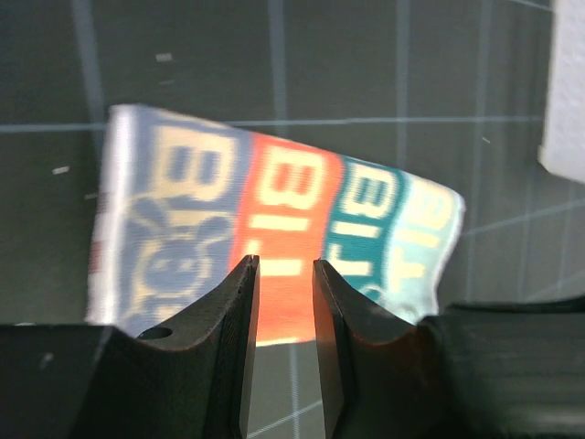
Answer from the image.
- So how far away from us is the towel at pixel (x=283, y=201) in this picture?
1. 0.213 meters
2. 0.127 meters
- 1. 0.213 meters
- Need to know if pixel (x=472, y=163) is further from the camera than pixel (x=282, y=147).
1. No
2. Yes
- 2. Yes
- What's the depth of pixel (x=174, y=248) in this frame?
1. 0.124 meters
2. 0.427 meters
3. 0.187 meters
4. 0.283 meters
- 3. 0.187 meters
- Tell me which of pixel (x=224, y=184) and pixel (x=281, y=74) sits nearer to the lens.
1. pixel (x=224, y=184)
2. pixel (x=281, y=74)
- 1. pixel (x=224, y=184)
- Is the gap between the camera and pixel (x=13, y=99) smaller than 0.087 meters?
1. No
2. Yes
- 1. No
- I'd like to know the distance between the towel at pixel (x=283, y=201) and pixel (x=68, y=37).
1. 0.334 meters
2. 0.132 meters
3. 0.210 meters
- 2. 0.132 meters
